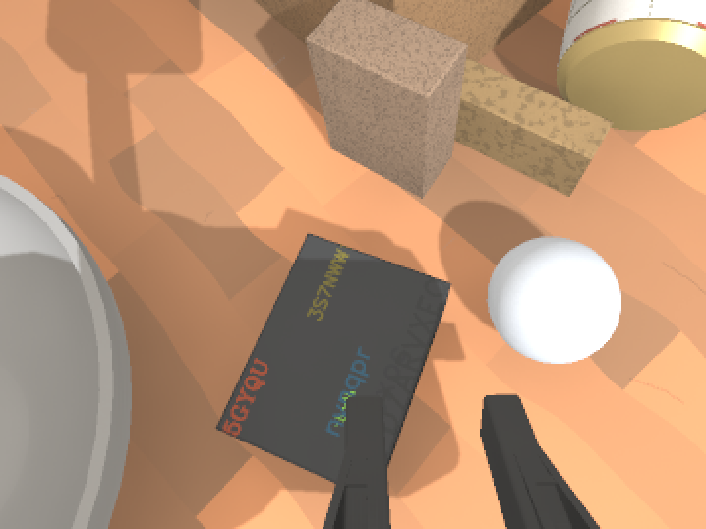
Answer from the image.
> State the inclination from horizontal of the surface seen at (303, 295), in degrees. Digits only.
0
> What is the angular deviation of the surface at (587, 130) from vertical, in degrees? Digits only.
90
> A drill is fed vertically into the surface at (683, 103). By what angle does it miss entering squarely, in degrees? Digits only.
90
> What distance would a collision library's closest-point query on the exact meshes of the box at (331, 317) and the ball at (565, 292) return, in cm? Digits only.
1.1
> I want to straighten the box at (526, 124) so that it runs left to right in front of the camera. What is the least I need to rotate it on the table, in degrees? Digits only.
34
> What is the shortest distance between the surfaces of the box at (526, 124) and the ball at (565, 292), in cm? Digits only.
2.7
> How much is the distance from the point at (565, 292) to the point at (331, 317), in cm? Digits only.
6.7
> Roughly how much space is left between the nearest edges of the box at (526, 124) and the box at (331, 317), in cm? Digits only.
5.7
